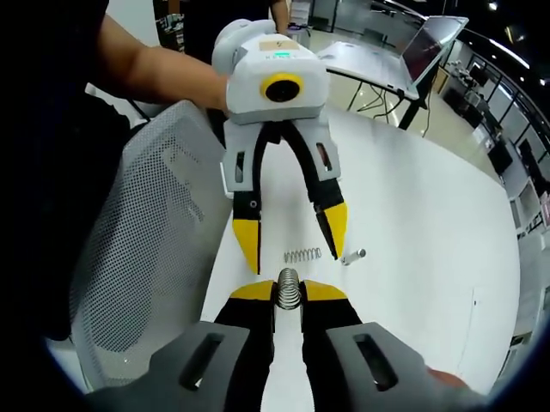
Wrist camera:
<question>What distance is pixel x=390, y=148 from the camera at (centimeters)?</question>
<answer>That's 37.2 centimeters.</answer>
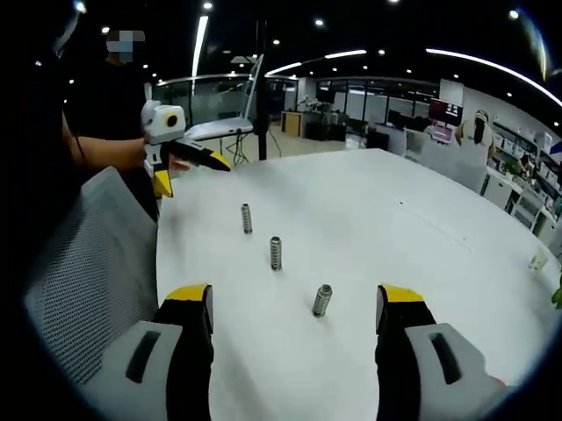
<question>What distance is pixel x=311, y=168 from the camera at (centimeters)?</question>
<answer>That's 65.6 centimeters.</answer>
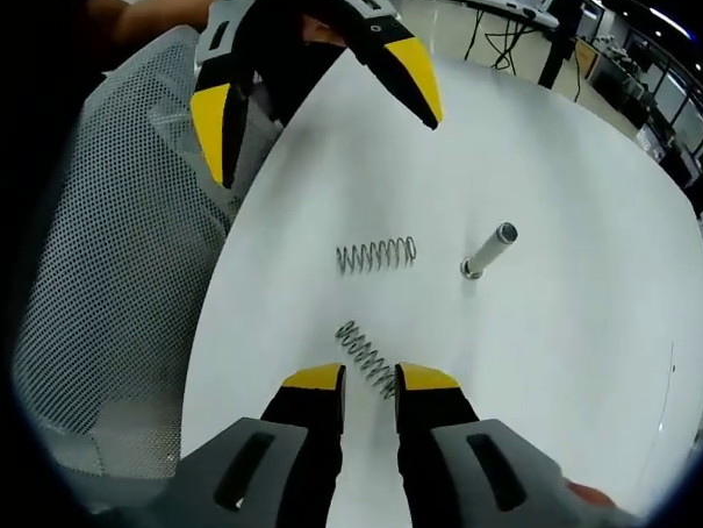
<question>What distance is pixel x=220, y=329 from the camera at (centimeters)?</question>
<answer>That's 15.6 centimeters.</answer>
